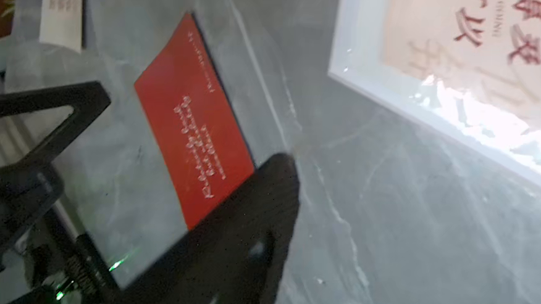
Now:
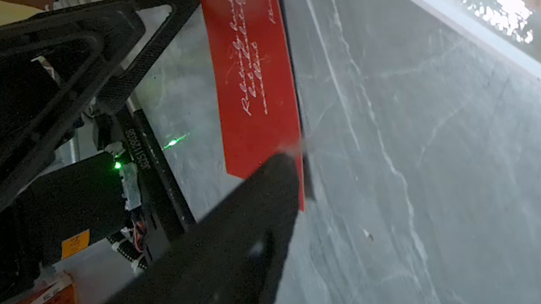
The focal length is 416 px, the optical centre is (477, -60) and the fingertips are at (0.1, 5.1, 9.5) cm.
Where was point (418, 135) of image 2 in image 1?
[356, 186]
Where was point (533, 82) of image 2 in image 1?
[427, 129]
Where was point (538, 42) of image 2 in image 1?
[427, 101]
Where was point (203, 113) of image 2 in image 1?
[160, 217]
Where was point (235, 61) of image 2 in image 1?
[193, 155]
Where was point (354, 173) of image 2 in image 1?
[308, 232]
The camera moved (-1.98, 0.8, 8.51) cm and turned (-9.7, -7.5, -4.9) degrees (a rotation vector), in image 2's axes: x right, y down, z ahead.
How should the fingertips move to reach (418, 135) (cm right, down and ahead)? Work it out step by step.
Match in image 1: (356, 186)
Lens distortion: small, but non-square pixels can throw off triangulation
Depth by eye ≈ 15.7 cm
Right of the camera ≈ -2.3 cm
Down from the camera ≈ 6.9 cm
Offset = (right, down, depth) - fingertips = (-2.3, 6.9, 15.7) - (0.1, 5.1, 9.5) = (-2.4, 1.8, 6.2) cm
Between the fingers? no
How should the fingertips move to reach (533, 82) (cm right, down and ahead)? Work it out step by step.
Match in image 1: (427, 129)
Lens distortion: small
Without the rotation = (427, 129) rotated by (9.7, 7.5, 4.9) degrees = (471, 46)
Disparity in x = 471 - 533 = -62 px
Pixels from centre = 471 - 477 = -6 px
Depth = (focal length · move right - pixels from centre · move ahead) / disparity = (416 · (-1.98) - (-6) · 8.51) / (-62) = (-823.68 - (-51.06)) / (-62) = -772.62 / (-62) = 12.5 cm
Right of the camera ≈ 1.7 cm
Down from the camera ≈ 4.0 cm
Offset = (right, down, depth) - fingertips = (1.7, 4.0, 12.5) - (0.1, 5.1, 9.5) = (1.6, -1.1, 3.0) cm
Between the fingers? no
